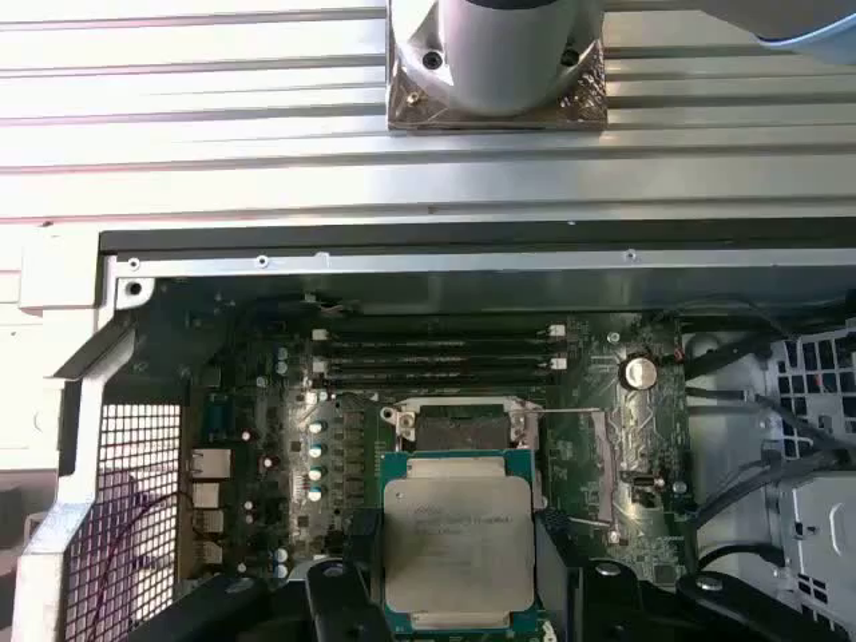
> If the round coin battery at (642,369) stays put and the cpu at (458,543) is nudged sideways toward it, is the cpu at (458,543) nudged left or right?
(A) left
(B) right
(B)
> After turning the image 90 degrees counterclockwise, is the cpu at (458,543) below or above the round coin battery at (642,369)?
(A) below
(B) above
(A)
